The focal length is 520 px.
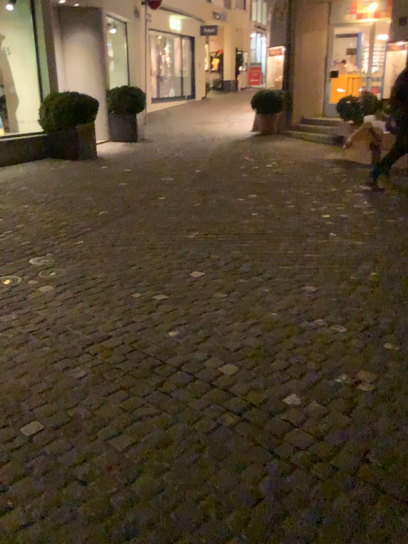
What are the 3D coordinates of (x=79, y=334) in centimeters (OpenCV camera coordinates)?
(-71, 36, 297)

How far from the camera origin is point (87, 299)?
345cm

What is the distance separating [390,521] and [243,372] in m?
1.01

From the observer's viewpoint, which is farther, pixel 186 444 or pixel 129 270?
pixel 129 270

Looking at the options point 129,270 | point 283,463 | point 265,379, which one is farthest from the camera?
point 129,270

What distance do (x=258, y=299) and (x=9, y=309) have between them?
63.0 inches

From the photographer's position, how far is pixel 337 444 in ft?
6.85

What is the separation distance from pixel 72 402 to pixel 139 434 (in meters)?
0.40

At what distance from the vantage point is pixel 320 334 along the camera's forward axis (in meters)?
2.98

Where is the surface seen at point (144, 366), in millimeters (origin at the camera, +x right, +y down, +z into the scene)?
(-302, 480, 2635)

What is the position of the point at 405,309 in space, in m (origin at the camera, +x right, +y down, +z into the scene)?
(1.26, 0.24, 3.31)

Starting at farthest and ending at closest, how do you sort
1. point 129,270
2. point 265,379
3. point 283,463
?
point 129,270, point 265,379, point 283,463

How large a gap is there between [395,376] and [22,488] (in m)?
1.75

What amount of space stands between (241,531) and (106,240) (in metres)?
3.41

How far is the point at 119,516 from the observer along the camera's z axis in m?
1.72

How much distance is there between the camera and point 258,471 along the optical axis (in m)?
1.94

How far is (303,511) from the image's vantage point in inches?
69.1

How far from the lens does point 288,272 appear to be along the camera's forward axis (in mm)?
3938

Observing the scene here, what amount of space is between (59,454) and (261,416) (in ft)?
2.76

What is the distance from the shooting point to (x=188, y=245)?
458 cm

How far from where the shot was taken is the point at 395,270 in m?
3.99

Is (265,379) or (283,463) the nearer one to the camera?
(283,463)
